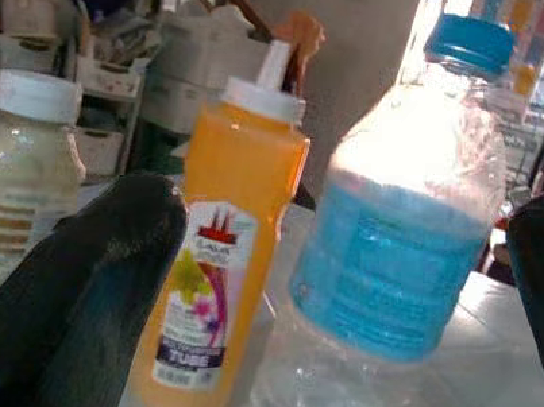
which of the spot at x=438, y=179 and the spot at x=305, y=332 does the camera see from farther away
Tell me briefly. -> Farther: the spot at x=305, y=332
which of the spot at x=218, y=270 and the spot at x=352, y=208 does the camera see from farther away
Tell me briefly. -> Farther: the spot at x=218, y=270
which of the spot at x=336, y=190 and the spot at x=49, y=259 does the camera see from farther away
Tell me briefly. -> Farther: the spot at x=336, y=190
Camera distance of the spot at x=388, y=395? In inches, please. Tell me briefly. -> 8 inches, roughly.
Compute the norm of the vector from the spot at x=352, y=208 to the spot at x=305, y=332. In inches, please. Tell me briefly. -> ~2 inches
